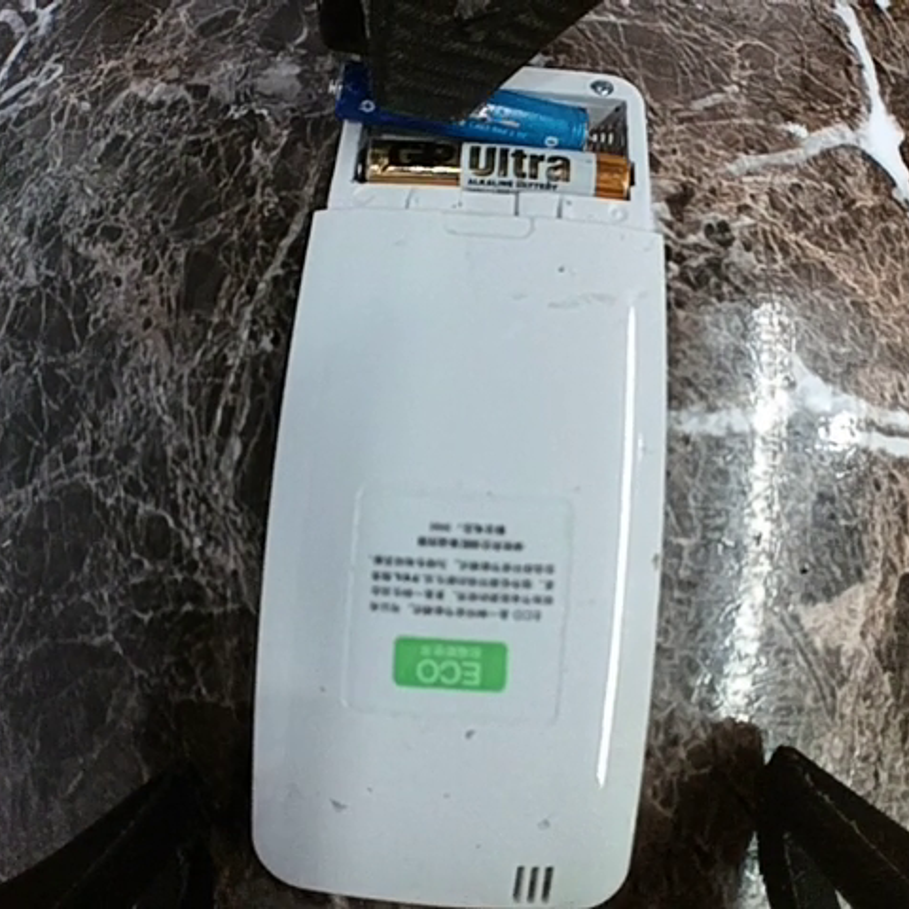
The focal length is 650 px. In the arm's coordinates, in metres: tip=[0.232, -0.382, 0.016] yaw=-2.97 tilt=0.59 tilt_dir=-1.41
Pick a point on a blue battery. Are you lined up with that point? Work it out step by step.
Blue battery: at (514, 118)
Going straight down, the gripper lands at: (486, 801)
Offset right in the image: about 0.008 m
Offset up in the image: about 0.108 m
Image right, in the arm's axes = (cos(yaw), sin(yaw)) = (cos(-2.97), sin(-2.97)) = (-0.985, -0.171)
Image up, in the arm's axes = (-sin(yaw), cos(yaw)) = (0.171, -0.985)
Move = offset right * image right + offset up * image up = 0.008 * (-0.985, -0.171) + 0.108 * (0.171, -0.985) = (0.011, -0.108) m
New position = tip + move = (0.232, -0.382) + (0.011, -0.108) = (0.243, -0.490) m
Distance to move = sqrt(0.011^2 + (-0.108)^2) = 0.109 m
Lined up (within 0.02 m)? 0.109 >= 0.02, so no
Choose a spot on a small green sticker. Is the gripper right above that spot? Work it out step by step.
Small green sticker: at (425, 661)
Going straight down, the gripper lands at: (486, 801)
Offset right in the image: about -0.008 m
Offset up in the image: about 0.026 m
Image right, in the arm's axes = (cos(yaw), sin(yaw)) = (cos(-2.97), sin(-2.97)) = (-0.985, -0.171)
Image up, in the arm's axes = (-sin(yaw), cos(yaw)) = (0.171, -0.985)
Move = offset right * image right + offset up * image up = -0.008 * (-0.985, -0.171) + 0.026 * (0.171, -0.985) = (0.012, -0.024) m
New position = tip + move = (0.232, -0.382) + (0.012, -0.024) = (0.244, -0.406) m
Distance to move = sqrt(0.012^2 + (-0.024)^2) = 0.027 m
Lined up (within 0.02 m)? 0.027 >= 0.02, so no
